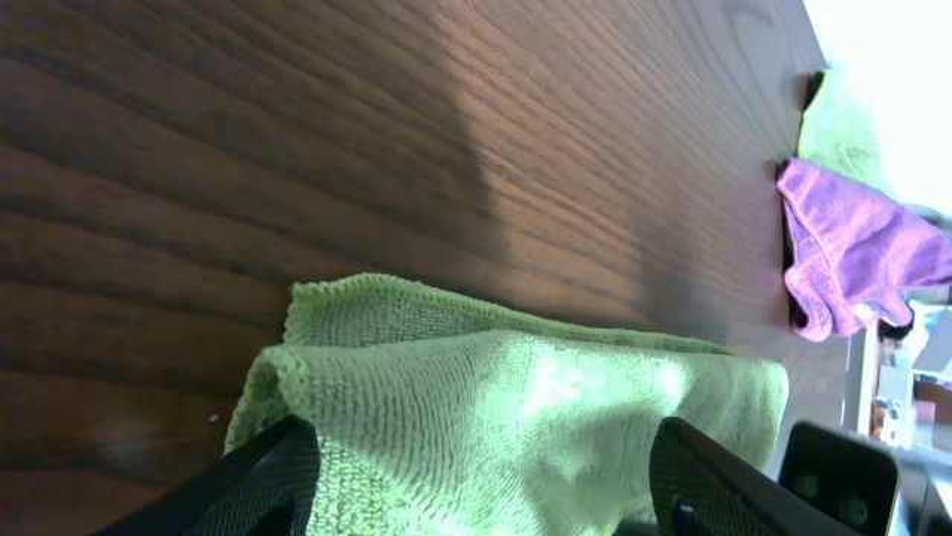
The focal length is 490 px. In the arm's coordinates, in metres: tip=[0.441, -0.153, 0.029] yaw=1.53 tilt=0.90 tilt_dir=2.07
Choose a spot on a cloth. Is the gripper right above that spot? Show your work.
Cloth: at (484, 408)
Going straight down, the gripper lands at: (423, 420)
Error right in the image ≈ 0.022 m
Error up in the image ≈ -0.004 m
Image right, in the arm's axes = (cos(yaw), sin(yaw)) = (cos(1.53), sin(1.53)) = (0.041, 0.999)
Image up, in the arm's axes = (-sin(yaw), cos(yaw)) = (-0.999, 0.041)
Move = error right × image right + error up × image up = 0.022 × (0.041, 0.999) + (-0.004) × (-0.999, 0.041) = (0.005, 0.022) m
New position = tip + move = (0.441, -0.153) + (0.005, 0.022) = (0.446, -0.131) m
Distance to move = √(0.005² + 0.022²) = 0.023 m
Lined up (within 0.02 m)? 0.023 ≥ 0.02, so no
